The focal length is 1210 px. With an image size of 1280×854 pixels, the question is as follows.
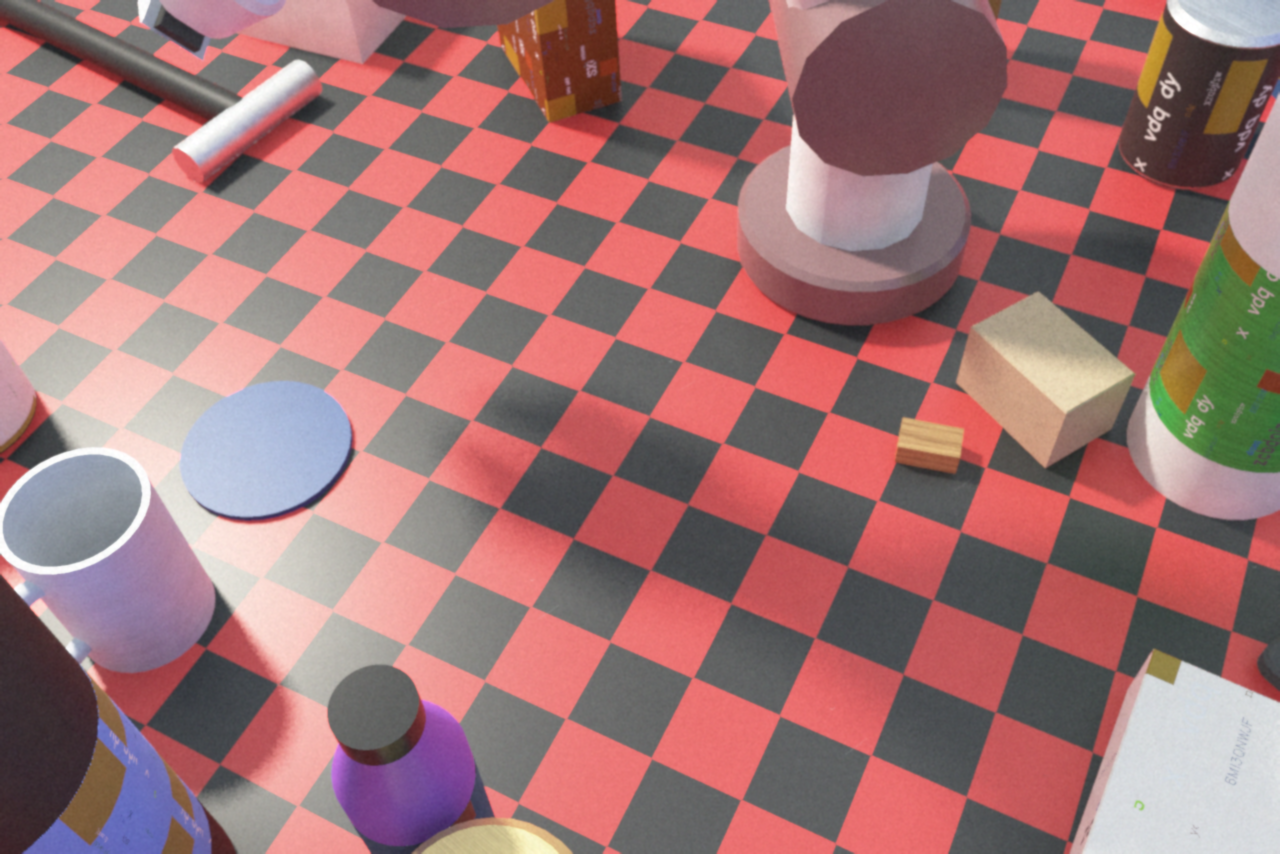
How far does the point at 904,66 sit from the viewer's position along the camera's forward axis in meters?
0.566

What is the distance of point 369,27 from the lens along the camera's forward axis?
0.862 metres

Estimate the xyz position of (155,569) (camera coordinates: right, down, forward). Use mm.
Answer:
(-215, 63, 536)

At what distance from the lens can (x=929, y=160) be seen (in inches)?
24.10

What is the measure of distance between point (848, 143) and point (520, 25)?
11.72 inches

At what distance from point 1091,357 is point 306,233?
1.545 ft

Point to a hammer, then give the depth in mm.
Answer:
(177, 86), 821 mm

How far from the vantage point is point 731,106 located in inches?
32.37

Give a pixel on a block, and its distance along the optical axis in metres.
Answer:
(929,445), 0.623 metres

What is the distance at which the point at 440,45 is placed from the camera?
0.878 metres

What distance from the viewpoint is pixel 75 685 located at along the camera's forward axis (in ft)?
1.245

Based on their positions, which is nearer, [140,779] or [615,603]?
[140,779]

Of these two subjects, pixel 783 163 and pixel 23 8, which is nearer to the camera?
pixel 783 163

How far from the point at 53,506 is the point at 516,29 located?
44.1 centimetres

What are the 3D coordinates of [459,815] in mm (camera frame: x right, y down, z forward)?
(-65, 139, 433)

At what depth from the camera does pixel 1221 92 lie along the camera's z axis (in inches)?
27.30

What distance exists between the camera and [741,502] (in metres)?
0.622

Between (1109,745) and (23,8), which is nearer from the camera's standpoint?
(1109,745)
